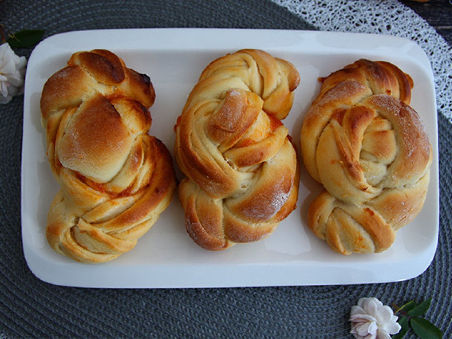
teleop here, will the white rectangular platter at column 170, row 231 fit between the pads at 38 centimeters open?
Yes

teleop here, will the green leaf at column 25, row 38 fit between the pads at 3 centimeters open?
Yes

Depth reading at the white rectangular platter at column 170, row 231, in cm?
About 53.5 centimeters

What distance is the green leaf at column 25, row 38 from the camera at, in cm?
About 55.7 centimeters

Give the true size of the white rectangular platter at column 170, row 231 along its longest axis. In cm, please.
About 34.3 centimeters

